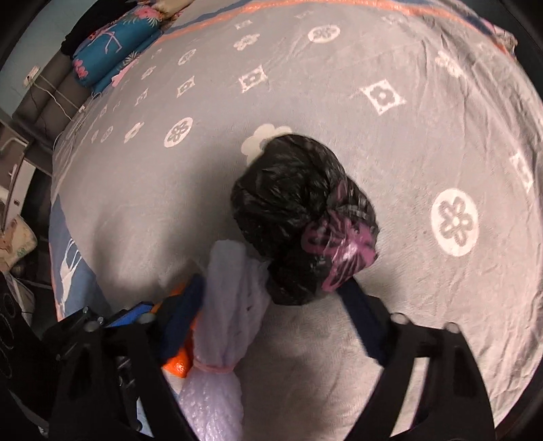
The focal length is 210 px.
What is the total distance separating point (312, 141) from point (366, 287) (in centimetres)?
8.8

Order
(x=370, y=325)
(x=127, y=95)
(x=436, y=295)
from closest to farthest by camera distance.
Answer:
(x=370, y=325) < (x=436, y=295) < (x=127, y=95)

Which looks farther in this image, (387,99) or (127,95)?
(127,95)

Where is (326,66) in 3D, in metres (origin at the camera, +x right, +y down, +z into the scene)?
(0.056, -0.161, 0.170)

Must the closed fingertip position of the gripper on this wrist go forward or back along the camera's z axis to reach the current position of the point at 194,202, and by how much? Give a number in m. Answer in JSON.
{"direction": "forward", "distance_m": 0.045}

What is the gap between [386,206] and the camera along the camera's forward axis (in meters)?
0.122

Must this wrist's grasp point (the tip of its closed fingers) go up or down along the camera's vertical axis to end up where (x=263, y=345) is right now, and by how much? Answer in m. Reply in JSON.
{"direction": "down", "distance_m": 0.045}

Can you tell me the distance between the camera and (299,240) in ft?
0.284

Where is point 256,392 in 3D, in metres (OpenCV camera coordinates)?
(-0.011, 0.117, 0.106)

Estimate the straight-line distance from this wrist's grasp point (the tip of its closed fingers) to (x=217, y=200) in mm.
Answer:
79

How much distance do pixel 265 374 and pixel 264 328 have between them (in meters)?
0.034

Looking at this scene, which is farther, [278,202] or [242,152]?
[242,152]

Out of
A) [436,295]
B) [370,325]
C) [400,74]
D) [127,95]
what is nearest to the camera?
[370,325]

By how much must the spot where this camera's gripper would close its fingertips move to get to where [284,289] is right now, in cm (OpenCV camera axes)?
(0.4, -0.5, -3.6)

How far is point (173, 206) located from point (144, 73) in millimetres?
485

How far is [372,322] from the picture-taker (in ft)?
0.229

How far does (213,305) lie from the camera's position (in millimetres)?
92

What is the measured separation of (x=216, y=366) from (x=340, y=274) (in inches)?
3.23

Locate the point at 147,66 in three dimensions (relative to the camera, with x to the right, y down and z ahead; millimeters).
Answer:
(-351, -429, 382)

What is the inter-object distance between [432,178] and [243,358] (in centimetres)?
18.1

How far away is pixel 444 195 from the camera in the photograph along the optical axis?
0.108 m

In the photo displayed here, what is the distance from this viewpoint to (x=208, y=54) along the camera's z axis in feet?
0.885

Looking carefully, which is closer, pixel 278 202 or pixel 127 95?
pixel 278 202

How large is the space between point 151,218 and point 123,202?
8.1 cm

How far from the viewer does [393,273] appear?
0.109 m

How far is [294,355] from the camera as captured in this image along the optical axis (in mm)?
110

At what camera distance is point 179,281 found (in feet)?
0.498
